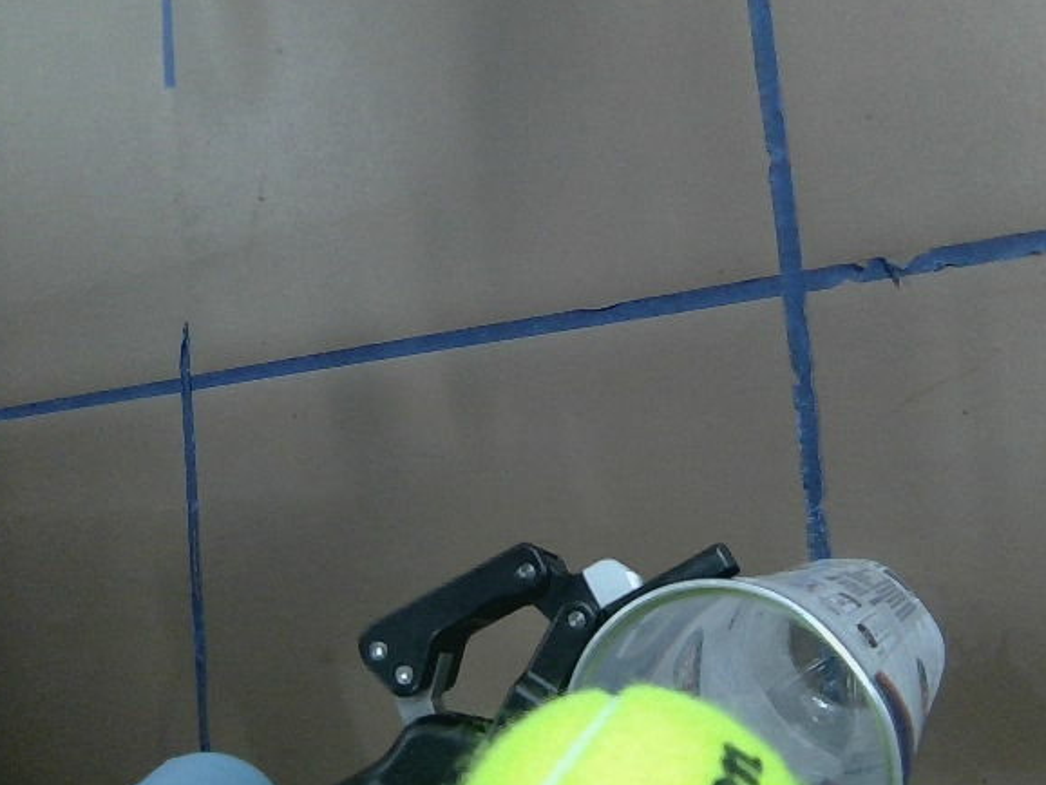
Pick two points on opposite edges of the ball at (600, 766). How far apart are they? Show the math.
Real span ≈ 5.4 cm
Edge pixels: (471, 766), (786, 766)
Span in the image = 786 - 471 = 315 px
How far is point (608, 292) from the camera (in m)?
0.428
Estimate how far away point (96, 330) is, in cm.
60.1
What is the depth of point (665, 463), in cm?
41.3
